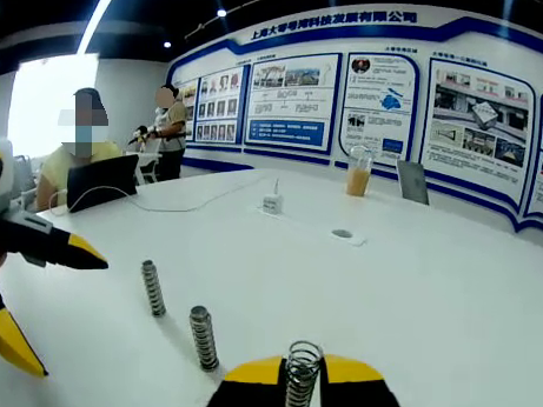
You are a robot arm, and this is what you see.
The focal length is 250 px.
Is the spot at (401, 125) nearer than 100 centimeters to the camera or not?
no
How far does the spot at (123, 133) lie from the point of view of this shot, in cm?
about 391.3 centimeters
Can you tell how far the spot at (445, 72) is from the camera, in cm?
about 146.4 centimeters
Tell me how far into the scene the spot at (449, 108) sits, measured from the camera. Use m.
about 1.521 meters
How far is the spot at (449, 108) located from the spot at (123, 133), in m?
about 4.831 meters
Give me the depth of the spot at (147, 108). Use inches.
about 163.1 inches
